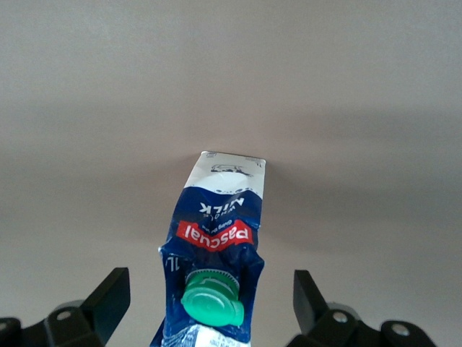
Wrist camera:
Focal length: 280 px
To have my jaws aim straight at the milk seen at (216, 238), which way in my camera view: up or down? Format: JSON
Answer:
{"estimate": "up"}
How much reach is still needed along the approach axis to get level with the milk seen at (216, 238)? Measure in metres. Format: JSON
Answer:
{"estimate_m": 0.015}
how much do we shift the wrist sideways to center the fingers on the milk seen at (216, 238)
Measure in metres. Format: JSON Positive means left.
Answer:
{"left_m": -0.001}
